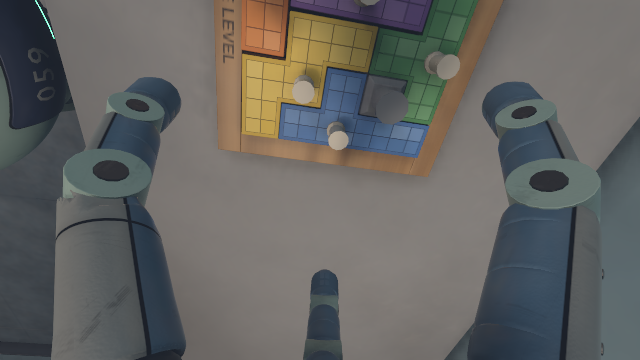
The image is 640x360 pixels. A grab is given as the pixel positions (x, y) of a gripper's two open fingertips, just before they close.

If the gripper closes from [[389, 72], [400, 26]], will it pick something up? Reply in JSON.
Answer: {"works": false, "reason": "misses"}

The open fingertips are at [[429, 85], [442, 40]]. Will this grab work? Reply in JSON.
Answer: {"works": true}

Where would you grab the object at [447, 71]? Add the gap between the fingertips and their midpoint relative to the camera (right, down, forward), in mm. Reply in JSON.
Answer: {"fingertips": [[426, 86], [449, 39]], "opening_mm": 42, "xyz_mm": [109, -108, 247]}

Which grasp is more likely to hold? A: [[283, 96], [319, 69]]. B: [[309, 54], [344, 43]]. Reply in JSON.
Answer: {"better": "A", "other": "misses"}

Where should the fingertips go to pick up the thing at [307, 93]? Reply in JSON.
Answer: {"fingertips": [[281, 84], [324, 89]]}

